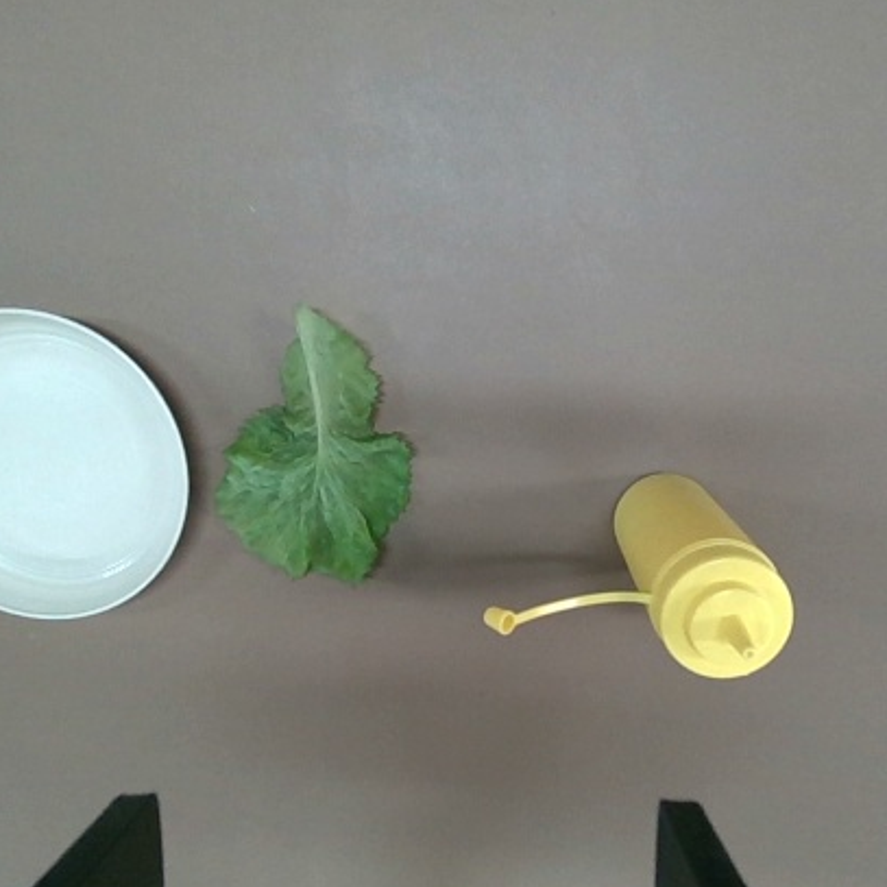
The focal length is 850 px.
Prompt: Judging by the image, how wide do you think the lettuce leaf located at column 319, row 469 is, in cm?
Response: 11cm

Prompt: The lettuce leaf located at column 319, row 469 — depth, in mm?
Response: 523mm

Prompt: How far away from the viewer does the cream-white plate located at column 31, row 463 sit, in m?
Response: 0.54m

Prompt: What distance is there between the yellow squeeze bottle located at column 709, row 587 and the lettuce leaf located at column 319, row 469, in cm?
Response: 25cm

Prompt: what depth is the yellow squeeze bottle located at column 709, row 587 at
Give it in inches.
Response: 15in

